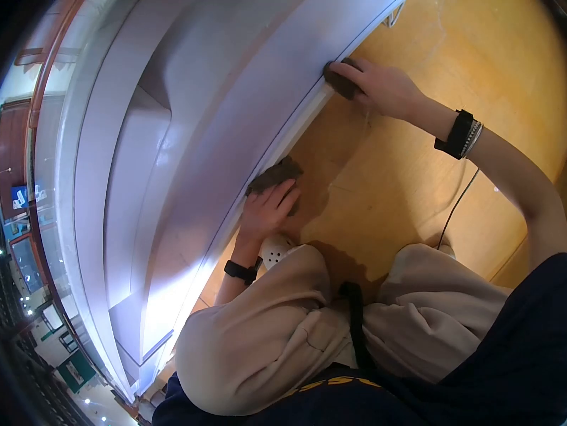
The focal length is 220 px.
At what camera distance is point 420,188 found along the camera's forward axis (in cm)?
43.2

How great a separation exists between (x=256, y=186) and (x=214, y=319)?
8.75 inches

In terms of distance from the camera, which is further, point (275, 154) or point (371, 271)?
point (371, 271)

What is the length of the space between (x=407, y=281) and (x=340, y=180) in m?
0.271

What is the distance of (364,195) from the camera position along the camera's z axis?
1.588ft

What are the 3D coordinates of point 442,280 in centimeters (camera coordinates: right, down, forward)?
(23.1, 9.9, 24.6)

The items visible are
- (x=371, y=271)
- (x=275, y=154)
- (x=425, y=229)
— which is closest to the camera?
(x=275, y=154)

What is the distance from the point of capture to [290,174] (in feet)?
1.228

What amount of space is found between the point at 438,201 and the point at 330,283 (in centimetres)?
35.0

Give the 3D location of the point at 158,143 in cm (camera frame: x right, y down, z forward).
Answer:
(-11.9, -6.5, 17.4)

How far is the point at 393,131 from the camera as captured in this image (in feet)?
1.400

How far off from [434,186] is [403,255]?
0.182 m

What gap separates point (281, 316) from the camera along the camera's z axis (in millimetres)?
250

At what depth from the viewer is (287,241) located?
540mm

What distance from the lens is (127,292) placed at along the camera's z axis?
272 mm

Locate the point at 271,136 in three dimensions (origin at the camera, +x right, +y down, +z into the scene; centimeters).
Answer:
(-2.1, -11.8, 32.3)

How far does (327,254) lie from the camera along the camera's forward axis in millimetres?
550

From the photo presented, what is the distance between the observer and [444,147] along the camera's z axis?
236 millimetres

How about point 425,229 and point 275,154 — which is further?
point 425,229

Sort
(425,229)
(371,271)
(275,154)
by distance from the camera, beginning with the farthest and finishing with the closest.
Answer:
(371,271)
(425,229)
(275,154)

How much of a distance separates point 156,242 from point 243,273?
0.188m

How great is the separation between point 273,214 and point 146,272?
0.215 metres
